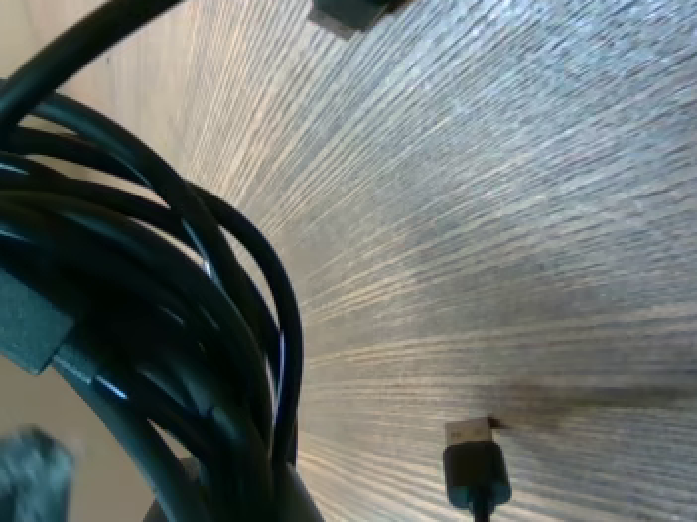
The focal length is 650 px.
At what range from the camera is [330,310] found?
0.826ft

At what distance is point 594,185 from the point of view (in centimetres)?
11.8

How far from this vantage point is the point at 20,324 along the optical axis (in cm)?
7.4

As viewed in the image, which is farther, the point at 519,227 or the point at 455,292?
the point at 455,292

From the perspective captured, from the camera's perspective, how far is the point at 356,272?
21.7 cm

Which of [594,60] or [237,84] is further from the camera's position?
[237,84]

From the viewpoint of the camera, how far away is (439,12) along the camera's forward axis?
13.1 cm

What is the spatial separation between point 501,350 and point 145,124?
1.008 ft

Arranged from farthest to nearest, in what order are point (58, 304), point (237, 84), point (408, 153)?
1. point (237, 84)
2. point (408, 153)
3. point (58, 304)

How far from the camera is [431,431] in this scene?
219mm

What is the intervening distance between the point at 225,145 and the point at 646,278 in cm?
19.9

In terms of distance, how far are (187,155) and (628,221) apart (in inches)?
10.52

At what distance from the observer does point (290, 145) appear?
21.8 centimetres

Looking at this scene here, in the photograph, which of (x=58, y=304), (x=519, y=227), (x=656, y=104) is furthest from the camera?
(x=519, y=227)

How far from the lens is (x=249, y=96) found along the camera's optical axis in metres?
0.23

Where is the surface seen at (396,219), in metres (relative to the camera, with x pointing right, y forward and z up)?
(0.012, 0.181, 0.011)

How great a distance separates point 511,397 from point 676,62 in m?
0.10

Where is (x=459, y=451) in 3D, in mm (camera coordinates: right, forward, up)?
(28, 175, -50)

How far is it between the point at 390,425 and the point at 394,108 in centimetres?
13.3

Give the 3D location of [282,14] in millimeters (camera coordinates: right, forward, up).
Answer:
(-19, 186, 72)

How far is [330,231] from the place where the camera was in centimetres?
22.0

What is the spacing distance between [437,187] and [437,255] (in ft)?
0.07
